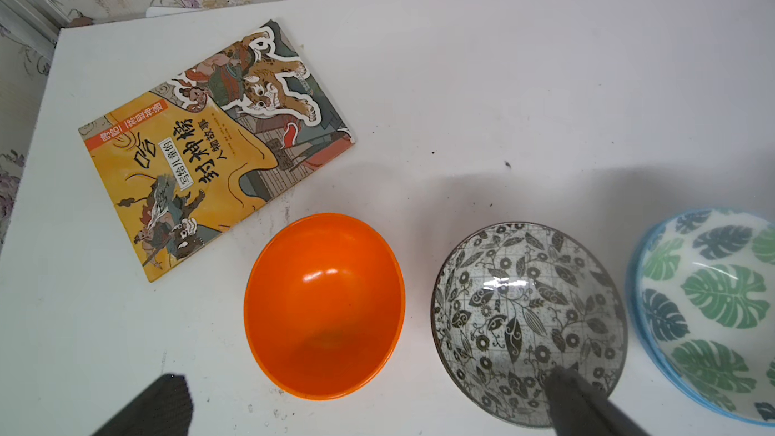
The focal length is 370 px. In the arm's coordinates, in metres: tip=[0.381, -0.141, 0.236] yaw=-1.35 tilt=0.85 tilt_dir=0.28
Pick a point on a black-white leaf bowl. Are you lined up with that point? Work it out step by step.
Black-white leaf bowl: pixel (525, 301)
Spot straight below the gripper: (383, 357)
Gap right in the picture ≈ 0.107 m
Gap up in the picture ≈ 0.034 m
Picture right, in the arm's axes = (cos(yaw), sin(yaw)) = (cos(-1.35), sin(-1.35)) = (0.219, -0.976)
Picture up, in the arm's axes = (-sin(yaw), cos(yaw)) = (0.976, 0.219)
Move = gap right × picture right + gap up × picture up = 0.107 × (0.219, -0.976) + 0.034 × (0.976, 0.219) = (0.057, -0.097) m
Goal = tip + move = (0.381, -0.141) + (0.057, -0.097) = (0.438, -0.238) m
Length of the move = √(0.057² + (-0.097)²) = 0.113 m
Lined up (within 0.02 m)? 0.113 ≥ 0.02, so no
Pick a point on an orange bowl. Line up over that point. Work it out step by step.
Orange bowl: pixel (325, 289)
Spot straight below the gripper: (383, 357)
Gap right in the picture ≈ -0.048 m
Gap up in the picture ≈ 0.043 m
Picture right, in the arm's axes = (cos(yaw), sin(yaw)) = (cos(-1.35), sin(-1.35)) = (0.219, -0.976)
Picture up, in the arm's axes = (-sin(yaw), cos(yaw)) = (0.976, 0.219)
Move = gap right × picture right + gap up × picture up = -0.048 × (0.219, -0.976) + 0.043 × (0.976, 0.219) = (0.031, 0.056) m
Goal = tip + move = (0.381, -0.141) + (0.031, 0.056) = (0.412, -0.085) m
Length of the move = √(0.031² + 0.056²) = 0.064 m
Lined up before the move (within 0.02 m)? 0.064 ≥ 0.02, so no
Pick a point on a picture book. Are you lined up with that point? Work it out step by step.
Picture book: pixel (199, 150)
Spot straight below the gripper: (383, 357)
Gap right in the picture ≈ -0.186 m
Gap up in the picture ≈ 0.175 m
Picture right, in the arm's axes = (cos(yaw), sin(yaw)) = (cos(-1.35), sin(-1.35)) = (0.219, -0.976)
Picture up, in the arm's axes = (-sin(yaw), cos(yaw)) = (0.976, 0.219)
Move = gap right × picture right + gap up × picture up = -0.186 × (0.219, -0.976) + 0.175 × (0.976, 0.219) = (0.130, 0.220) m
Goal = tip + move = (0.381, -0.141) + (0.130, 0.220) = (0.511, 0.079) m
Length of the move = √(0.130² + 0.220²) = 0.256 m
Lined up (within 0.02 m)? 0.256 ≥ 0.02, so no
